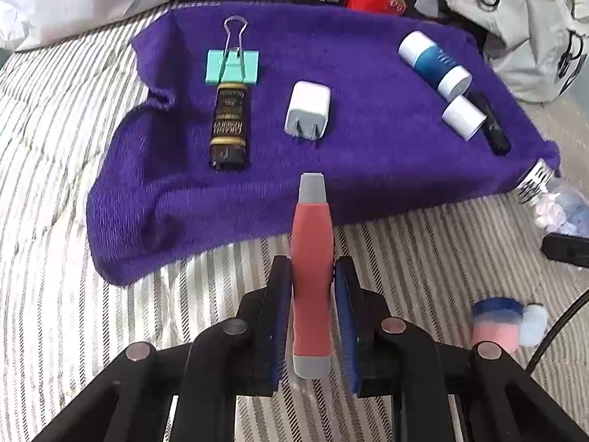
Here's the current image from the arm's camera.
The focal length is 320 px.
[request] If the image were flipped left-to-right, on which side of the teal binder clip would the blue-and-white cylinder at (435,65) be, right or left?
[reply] Left
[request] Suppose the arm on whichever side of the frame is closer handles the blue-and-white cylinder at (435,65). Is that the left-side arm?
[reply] No
